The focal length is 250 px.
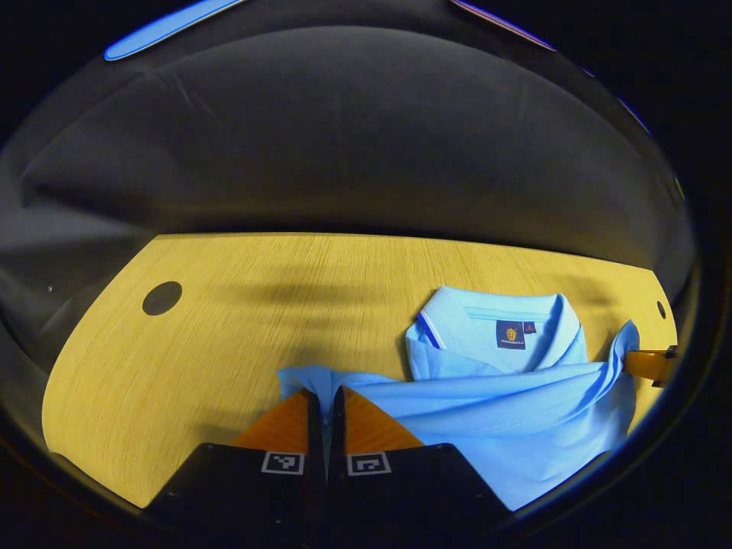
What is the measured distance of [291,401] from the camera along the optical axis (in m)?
0.11

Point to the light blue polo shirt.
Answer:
[513,415]

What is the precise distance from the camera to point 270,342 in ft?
0.55

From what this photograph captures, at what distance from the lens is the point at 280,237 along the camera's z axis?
0.28 metres

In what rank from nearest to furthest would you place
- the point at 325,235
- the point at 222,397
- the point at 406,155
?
the point at 222,397 → the point at 406,155 → the point at 325,235

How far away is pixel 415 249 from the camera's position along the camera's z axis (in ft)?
0.89

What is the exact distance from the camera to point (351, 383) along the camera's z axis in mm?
143

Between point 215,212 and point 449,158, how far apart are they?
0.26 m

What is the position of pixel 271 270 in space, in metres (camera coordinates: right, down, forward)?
(-0.095, -0.005, 0.233)

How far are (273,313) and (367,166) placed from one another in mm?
169

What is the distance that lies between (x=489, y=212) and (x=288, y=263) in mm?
226

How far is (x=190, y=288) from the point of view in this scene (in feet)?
0.67

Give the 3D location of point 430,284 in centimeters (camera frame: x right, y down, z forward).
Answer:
(6.2, 1.1, 22.9)

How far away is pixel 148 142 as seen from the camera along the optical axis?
138 mm

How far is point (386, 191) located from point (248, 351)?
0.20m

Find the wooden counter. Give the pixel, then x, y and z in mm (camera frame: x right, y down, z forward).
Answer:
[208,335], at (-128, 58, 165)

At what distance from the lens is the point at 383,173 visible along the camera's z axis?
0.21 metres

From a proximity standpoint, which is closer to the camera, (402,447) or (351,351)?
(402,447)

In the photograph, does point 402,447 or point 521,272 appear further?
point 521,272
